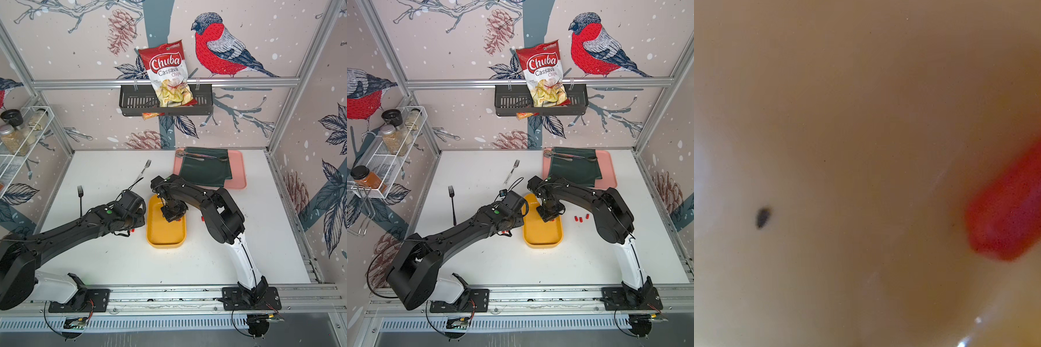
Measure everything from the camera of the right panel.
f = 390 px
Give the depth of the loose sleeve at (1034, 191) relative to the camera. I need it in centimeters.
Approximately 8.0cm.
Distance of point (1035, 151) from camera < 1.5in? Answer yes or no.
No
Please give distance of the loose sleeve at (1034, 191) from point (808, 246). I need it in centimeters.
Close to 4.6cm.
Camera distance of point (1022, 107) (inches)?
3.1in or so.
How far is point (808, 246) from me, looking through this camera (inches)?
Roughly 3.1in.
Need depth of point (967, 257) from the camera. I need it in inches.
Roughly 3.4in.
